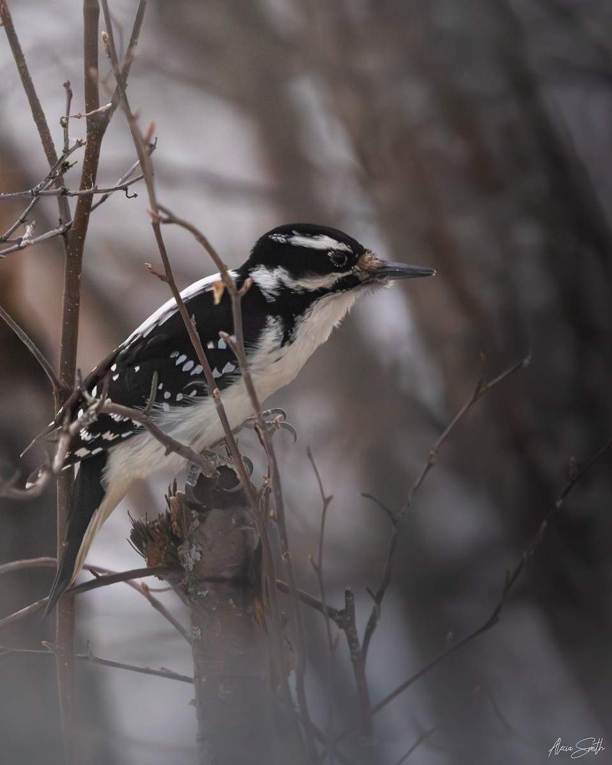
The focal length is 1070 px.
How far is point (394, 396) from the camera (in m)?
0.625
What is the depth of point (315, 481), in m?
0.575
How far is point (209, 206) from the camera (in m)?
0.542
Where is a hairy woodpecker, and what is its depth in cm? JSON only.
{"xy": [181, 394], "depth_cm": 44.8}
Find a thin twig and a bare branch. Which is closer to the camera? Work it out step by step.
Thin twig: pixel (197, 348), depth ≈ 37.3 cm
Bare branch: pixel (415, 486), depth ≈ 46.0 cm
Depths: 37.3 < 46.0
Closer to the camera: thin twig
